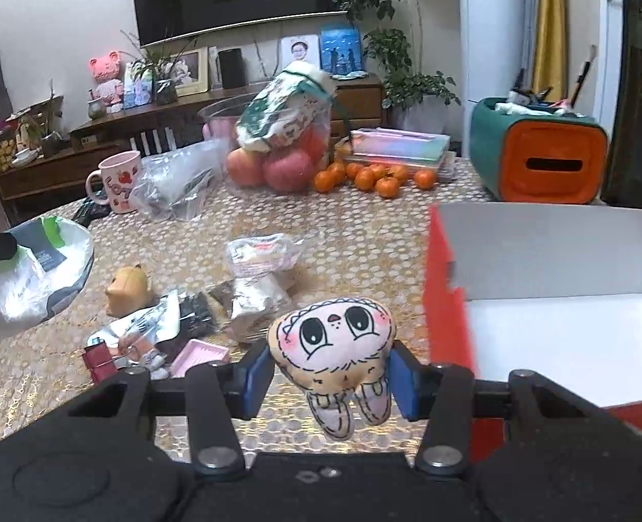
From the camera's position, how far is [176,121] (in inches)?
72.94

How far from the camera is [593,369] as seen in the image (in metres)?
0.269

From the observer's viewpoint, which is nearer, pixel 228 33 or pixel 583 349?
pixel 583 349

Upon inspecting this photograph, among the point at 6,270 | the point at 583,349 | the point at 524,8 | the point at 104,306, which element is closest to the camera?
the point at 6,270

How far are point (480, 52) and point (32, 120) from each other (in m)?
2.587

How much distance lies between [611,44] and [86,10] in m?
2.693

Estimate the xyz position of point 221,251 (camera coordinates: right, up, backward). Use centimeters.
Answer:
(-13.3, 1.3, -49.9)

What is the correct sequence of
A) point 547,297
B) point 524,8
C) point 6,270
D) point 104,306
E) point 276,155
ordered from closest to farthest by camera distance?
point 6,270 → point 547,297 → point 104,306 → point 276,155 → point 524,8

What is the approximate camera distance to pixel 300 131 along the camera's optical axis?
596 millimetres

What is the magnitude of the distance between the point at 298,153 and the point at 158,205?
248 mm

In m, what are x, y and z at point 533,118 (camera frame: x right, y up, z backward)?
(0.279, 0.188, -0.421)

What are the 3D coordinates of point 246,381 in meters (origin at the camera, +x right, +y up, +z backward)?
(-0.020, -0.033, -0.100)

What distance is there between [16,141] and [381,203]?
2.591m

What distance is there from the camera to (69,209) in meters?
0.711

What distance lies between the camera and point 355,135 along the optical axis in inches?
27.36

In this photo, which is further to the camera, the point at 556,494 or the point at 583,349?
the point at 583,349

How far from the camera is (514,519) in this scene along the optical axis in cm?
3.9

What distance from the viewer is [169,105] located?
1693 mm

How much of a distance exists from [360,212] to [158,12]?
1.913 meters

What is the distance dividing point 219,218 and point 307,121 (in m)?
0.211

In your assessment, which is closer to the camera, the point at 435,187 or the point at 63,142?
the point at 435,187

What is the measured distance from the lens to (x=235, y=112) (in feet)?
2.248

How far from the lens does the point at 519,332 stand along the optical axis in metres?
0.322
